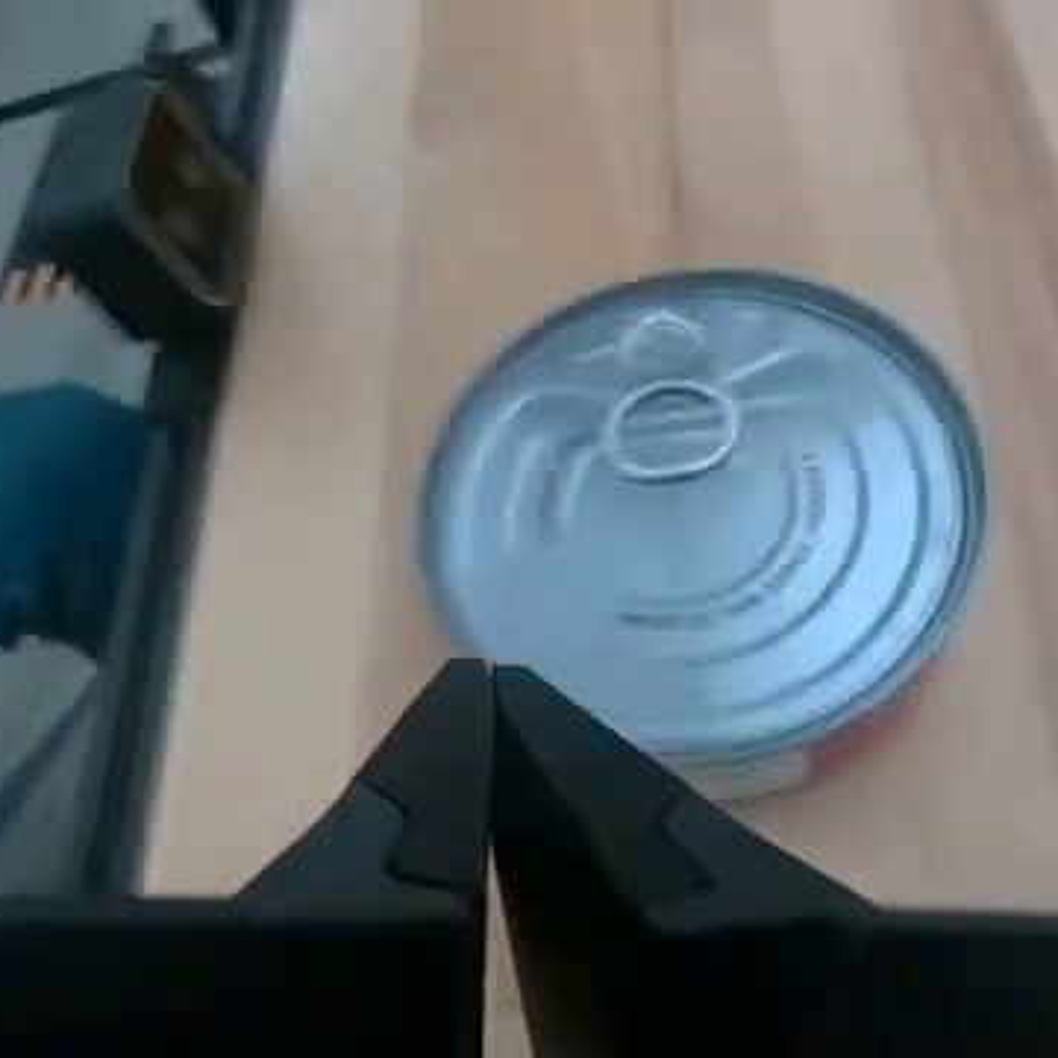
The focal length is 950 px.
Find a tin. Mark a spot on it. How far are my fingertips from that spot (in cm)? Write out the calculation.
Where the fingertips would meet: at (499, 694), depth ≈ 10.9 cm
Tin: at (706, 504), depth ≈ 14.6 cm
Ahead = object depth - fingertip depth = 14.6 - 10.9 = 3.7 cm
Right of the fingertips ≈ 3.6 cm
Down from the fingertips ≈ -2.3 cm
Total distance = √(ahead² + right² + down²) = √(3.7² + 3.6² + (-2.3)²) = 5.7 cm
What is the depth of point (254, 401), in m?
0.231
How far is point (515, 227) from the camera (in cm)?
22.8
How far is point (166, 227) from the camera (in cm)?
21.5
